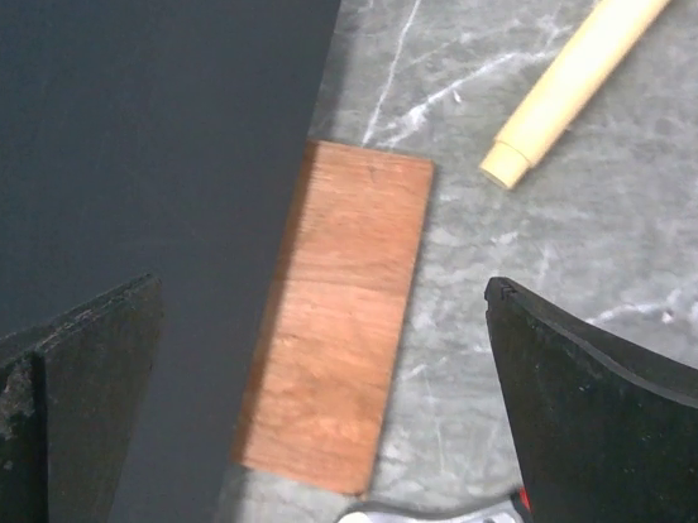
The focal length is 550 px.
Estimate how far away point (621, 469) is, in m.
0.07
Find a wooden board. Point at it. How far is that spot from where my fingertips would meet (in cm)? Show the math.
Where the fingertips would meet: at (321, 286), depth ≈ 14.9 cm
Wooden board: at (340, 310), depth ≈ 35.8 cm
Forward = object depth - fingertip depth = 35.8 - 14.9 = 20.9 cm
Right of the fingertips ≈ 0.5 cm
Down from the fingertips ≈ 4.2 cm
Straight-line distance = √(forward² + right² + down²) = √(20.9² + 0.5² + 4.2²) = 21.3 cm
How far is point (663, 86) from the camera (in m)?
0.36
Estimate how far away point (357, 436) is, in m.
0.35
